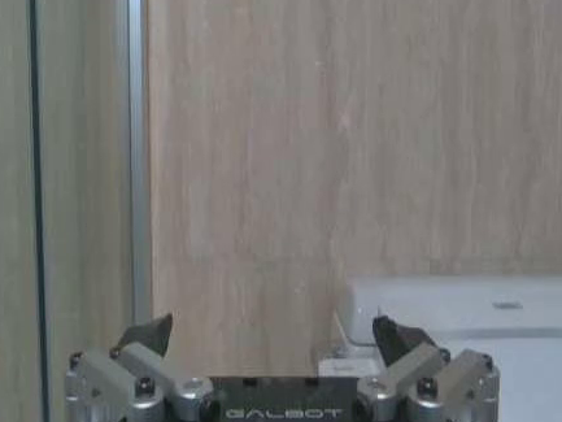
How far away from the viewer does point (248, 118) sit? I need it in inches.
32.0in
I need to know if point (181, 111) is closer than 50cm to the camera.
nope
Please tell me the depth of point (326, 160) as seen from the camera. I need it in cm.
83.1cm
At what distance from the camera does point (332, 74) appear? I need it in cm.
82.9cm
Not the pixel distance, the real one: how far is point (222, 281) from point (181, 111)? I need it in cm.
25.8cm
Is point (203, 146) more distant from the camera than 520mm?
yep
